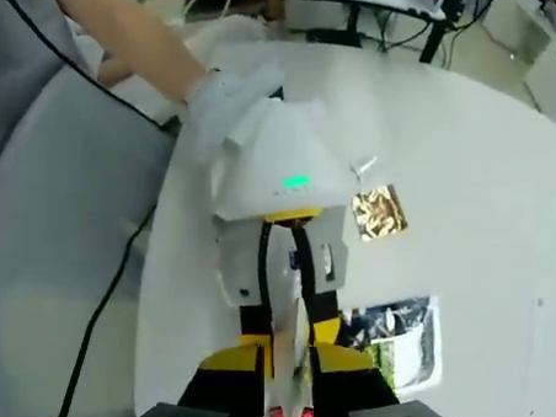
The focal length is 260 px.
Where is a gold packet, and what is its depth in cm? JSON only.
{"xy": [378, 212], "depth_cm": 31.0}
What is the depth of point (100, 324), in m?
0.24
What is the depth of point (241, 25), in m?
0.57
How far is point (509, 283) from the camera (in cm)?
27.8
